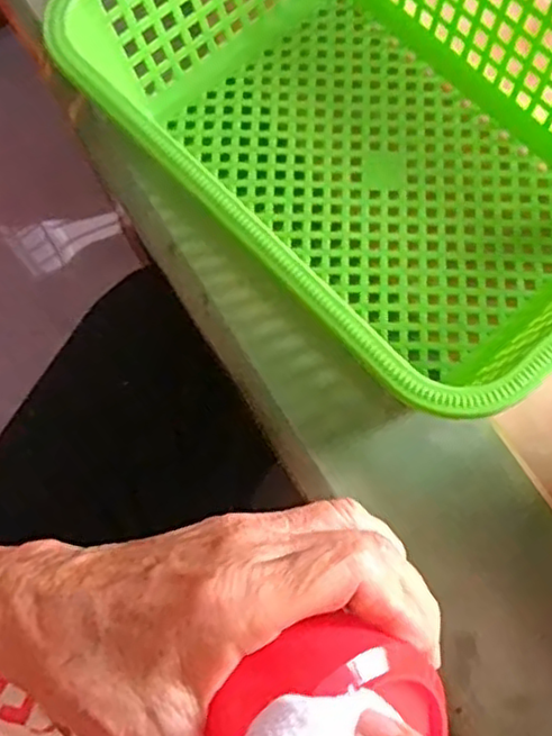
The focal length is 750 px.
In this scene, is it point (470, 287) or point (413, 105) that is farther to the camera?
point (413, 105)

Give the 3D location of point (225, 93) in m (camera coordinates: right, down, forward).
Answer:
(-0.027, -0.161, 0.458)

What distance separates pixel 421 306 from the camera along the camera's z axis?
400 mm

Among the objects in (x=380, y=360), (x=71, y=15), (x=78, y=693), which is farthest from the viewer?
(x=71, y=15)

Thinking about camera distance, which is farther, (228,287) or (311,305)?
(228,287)

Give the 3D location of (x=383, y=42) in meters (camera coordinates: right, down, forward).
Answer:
(0.068, -0.199, 0.464)

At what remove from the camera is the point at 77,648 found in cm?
22.2

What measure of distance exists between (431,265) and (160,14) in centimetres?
19.9

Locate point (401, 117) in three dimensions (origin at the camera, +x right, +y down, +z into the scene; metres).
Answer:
(0.076, -0.148, 0.444)

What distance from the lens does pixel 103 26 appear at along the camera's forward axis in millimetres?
410

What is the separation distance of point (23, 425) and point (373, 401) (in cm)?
24.5

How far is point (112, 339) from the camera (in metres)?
0.508

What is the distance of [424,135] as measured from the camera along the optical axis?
1.436 feet

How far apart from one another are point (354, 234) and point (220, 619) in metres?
0.261

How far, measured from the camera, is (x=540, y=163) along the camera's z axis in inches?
16.79

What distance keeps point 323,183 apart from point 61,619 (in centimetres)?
28.7

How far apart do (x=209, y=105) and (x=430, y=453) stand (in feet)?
0.796

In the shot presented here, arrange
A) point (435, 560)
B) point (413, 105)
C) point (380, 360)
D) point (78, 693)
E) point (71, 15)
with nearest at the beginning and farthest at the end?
point (78, 693) → point (380, 360) → point (435, 560) → point (71, 15) → point (413, 105)

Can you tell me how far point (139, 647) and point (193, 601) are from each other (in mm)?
21

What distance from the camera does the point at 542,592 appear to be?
1.135ft

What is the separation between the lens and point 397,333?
39.6cm

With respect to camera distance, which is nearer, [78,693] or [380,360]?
[78,693]

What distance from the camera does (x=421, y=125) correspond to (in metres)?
0.441
